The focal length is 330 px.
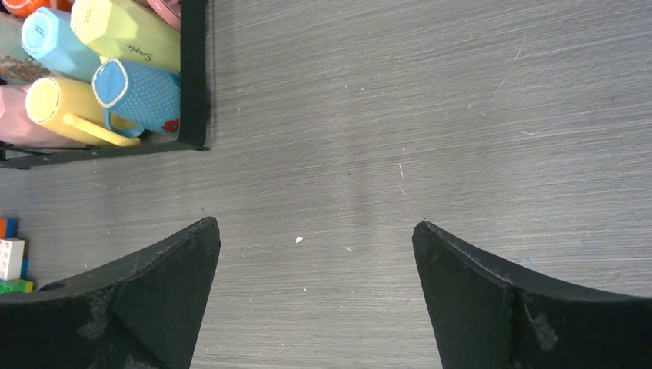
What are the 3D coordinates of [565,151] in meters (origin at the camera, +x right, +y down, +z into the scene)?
(0.256, -0.039, 0.346)

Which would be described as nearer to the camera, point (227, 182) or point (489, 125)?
point (489, 125)

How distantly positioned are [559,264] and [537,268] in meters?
0.021

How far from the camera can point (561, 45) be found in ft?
1.158

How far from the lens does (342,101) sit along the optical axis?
419 mm

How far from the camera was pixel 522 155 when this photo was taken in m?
0.358

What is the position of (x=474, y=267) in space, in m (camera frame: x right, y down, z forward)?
(0.042, 0.022, 0.092)

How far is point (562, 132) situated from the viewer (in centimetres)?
34.8

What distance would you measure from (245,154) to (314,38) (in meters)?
0.179

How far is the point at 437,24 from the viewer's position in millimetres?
391

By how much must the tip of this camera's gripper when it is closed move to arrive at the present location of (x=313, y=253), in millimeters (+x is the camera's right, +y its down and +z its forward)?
(-8, 63, 269)

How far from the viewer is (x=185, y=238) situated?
0.115 metres

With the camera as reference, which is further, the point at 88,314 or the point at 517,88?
the point at 517,88

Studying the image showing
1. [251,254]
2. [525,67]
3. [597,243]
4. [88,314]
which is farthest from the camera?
[251,254]

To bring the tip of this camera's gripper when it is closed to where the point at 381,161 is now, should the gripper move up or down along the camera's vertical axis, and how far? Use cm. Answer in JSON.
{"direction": "up", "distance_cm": 5.0}

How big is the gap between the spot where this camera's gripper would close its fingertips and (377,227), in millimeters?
260

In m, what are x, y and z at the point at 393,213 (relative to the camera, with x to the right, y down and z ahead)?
(0.084, 0.029, 0.394)

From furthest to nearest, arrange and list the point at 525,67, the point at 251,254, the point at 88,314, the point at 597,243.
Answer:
1. the point at 251,254
2. the point at 525,67
3. the point at 597,243
4. the point at 88,314

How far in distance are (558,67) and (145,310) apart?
43.3cm

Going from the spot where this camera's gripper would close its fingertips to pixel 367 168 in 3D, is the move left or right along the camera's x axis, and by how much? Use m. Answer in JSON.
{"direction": "right", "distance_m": 0.059}

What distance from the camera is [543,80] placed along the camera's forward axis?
35.6 centimetres

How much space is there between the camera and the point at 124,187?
51.0 centimetres

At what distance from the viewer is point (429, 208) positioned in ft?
1.254

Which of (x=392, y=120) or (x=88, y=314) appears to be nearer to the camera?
(x=88, y=314)

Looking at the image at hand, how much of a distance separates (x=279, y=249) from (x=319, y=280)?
0.066m

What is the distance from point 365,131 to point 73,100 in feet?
1.163

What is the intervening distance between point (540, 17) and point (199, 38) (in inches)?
16.23
